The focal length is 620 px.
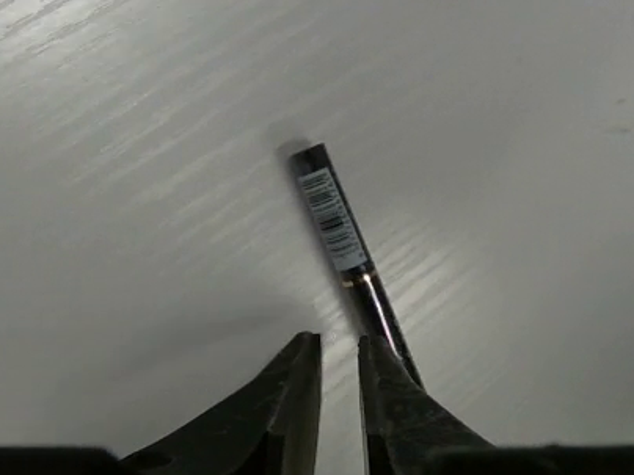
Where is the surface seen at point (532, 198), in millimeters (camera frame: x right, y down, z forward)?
(66, -12, 184)

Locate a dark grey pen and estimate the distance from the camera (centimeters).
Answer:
(335, 229), 15.8 centimeters

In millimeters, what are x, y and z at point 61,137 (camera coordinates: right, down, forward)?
(-56, -22, 142)

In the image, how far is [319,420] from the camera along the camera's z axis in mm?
159

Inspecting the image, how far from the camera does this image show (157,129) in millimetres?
148

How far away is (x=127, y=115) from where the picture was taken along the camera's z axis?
0.479ft

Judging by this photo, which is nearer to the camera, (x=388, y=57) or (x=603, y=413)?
(x=388, y=57)

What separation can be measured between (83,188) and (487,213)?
109mm

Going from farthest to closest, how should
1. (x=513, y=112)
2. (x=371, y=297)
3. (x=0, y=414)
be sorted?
(x=513, y=112) > (x=371, y=297) > (x=0, y=414)

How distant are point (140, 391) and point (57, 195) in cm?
4.9

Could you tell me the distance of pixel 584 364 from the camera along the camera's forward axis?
0.19 metres

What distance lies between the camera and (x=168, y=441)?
0.08 metres

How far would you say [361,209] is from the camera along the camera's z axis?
0.17 meters

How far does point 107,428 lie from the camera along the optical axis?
14.5 cm

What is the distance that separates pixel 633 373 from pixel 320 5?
0.510 ft

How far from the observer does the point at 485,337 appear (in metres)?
0.18

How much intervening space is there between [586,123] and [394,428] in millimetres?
144

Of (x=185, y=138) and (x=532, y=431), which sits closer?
(x=185, y=138)
